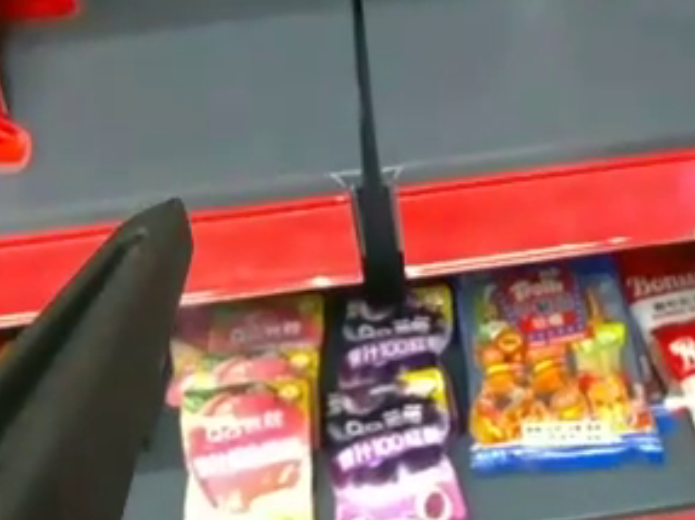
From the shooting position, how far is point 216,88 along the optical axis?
0.39 m

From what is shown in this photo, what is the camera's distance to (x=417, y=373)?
723 mm

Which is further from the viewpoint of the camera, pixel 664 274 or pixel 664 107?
pixel 664 274

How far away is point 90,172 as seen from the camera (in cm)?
36.7

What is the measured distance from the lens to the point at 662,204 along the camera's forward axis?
1.062 ft

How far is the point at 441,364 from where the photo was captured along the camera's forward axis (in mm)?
732

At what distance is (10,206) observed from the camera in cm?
36.1

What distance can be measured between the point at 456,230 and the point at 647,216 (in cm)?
8.3

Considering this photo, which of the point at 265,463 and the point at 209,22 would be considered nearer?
the point at 209,22

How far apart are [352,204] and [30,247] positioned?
0.459 feet

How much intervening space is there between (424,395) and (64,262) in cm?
42.1

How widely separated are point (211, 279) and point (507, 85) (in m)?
0.16

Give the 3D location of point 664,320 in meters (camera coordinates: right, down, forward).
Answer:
(0.296, 0.057, 0.704)

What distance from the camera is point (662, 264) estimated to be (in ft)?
2.49

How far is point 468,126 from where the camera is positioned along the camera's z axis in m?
0.34

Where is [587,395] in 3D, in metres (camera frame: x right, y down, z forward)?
(0.208, 0.118, 0.662)

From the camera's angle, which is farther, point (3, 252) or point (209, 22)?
point (209, 22)

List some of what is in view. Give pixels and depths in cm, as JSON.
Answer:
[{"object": "lower-tier packets", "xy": [565, 364], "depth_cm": 68.5}]
